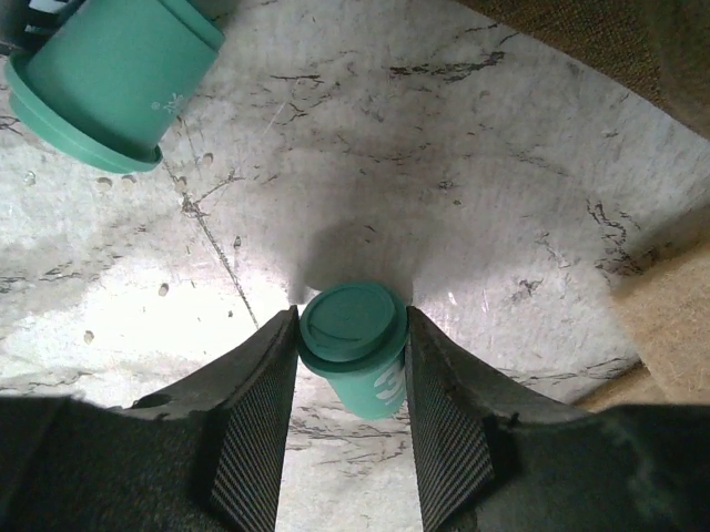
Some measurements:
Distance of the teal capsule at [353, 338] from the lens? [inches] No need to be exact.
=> about 5 inches
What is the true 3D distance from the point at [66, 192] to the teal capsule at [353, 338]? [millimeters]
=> about 101 millimeters
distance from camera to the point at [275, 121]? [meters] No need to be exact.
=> about 0.12 meters
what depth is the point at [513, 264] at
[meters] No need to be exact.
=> about 0.15 meters
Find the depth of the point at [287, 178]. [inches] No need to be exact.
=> about 5 inches
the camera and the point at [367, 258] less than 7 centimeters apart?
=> no
